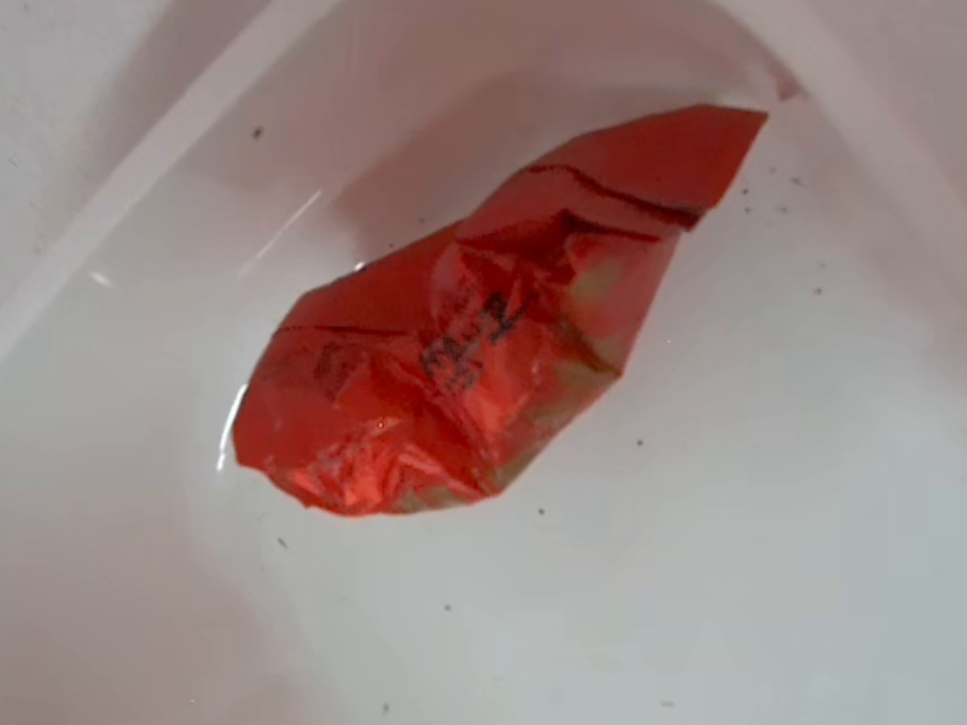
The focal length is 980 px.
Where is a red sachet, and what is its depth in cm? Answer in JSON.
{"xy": [434, 364], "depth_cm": 14.0}
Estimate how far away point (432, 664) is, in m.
0.201
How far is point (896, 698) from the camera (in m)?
0.171
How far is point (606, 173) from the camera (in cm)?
14.9
